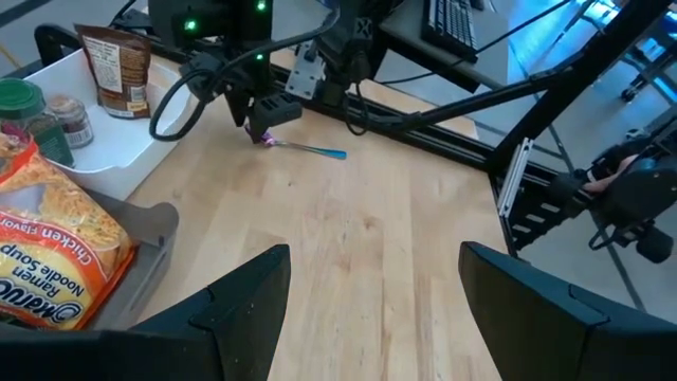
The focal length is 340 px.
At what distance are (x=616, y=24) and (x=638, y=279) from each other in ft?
7.74

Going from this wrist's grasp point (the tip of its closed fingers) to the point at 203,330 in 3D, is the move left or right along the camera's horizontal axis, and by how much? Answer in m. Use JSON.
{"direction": "left", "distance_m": 0.033}

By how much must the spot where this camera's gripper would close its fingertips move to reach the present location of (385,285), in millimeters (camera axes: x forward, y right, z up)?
(350, 49, -103)

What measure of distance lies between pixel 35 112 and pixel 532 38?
5.02m

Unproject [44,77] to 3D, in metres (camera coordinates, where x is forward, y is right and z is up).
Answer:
(0.381, -0.333, 0.131)

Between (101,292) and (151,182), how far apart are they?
158 millimetres

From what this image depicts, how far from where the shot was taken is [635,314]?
0.200ft

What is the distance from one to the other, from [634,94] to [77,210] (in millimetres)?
5123

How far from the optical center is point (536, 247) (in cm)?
201.3

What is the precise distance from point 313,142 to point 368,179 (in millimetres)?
113

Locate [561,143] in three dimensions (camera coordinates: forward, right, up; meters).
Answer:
(2.939, 1.901, 0.439)

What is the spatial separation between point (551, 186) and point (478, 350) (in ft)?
1.48

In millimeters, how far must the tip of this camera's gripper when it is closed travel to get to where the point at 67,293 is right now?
310

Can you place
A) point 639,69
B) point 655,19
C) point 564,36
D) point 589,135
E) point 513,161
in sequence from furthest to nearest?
point 564,36 > point 639,69 > point 589,135 > point 513,161 > point 655,19

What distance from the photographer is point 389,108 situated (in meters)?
0.70

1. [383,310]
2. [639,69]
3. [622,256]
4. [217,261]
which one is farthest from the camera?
[639,69]

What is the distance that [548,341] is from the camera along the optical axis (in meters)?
0.07

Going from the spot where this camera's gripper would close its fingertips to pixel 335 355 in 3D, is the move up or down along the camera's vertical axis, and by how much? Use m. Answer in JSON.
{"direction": "down", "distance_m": 0.161}

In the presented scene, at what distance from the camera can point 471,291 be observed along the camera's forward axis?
9.8cm

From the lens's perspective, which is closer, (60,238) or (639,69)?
(60,238)

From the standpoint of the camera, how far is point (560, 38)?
448.1cm

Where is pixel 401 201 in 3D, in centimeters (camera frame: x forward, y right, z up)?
(57.0, 10.0, -1.2)

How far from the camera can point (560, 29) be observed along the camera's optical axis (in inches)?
177.67

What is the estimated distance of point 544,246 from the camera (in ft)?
6.70

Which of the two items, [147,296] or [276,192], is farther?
[276,192]

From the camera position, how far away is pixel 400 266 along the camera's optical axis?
48.8cm

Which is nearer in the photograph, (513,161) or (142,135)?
(142,135)
